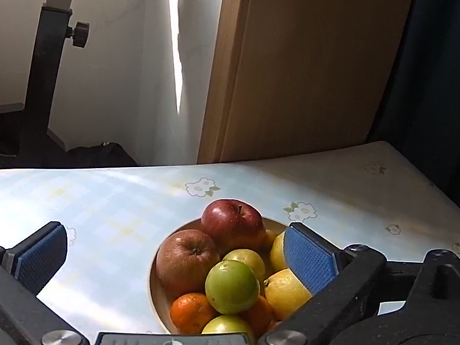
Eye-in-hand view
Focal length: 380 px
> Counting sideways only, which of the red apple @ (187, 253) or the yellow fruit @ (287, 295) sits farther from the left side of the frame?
the yellow fruit
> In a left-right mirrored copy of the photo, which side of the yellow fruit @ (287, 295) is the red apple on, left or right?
right
